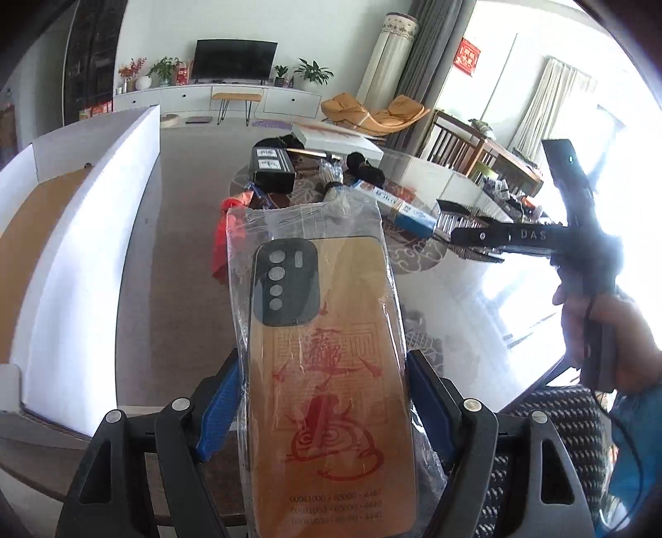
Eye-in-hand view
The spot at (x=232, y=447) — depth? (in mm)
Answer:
Roughly 138mm
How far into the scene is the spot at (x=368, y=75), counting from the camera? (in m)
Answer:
Roughly 2.152m
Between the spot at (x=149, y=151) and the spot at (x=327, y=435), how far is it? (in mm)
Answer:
Roughly 434mm
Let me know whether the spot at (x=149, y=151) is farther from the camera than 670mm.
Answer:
Nope
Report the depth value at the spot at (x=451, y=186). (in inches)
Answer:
Roughly 25.1in
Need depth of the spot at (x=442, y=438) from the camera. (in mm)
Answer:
Roughly 66mm
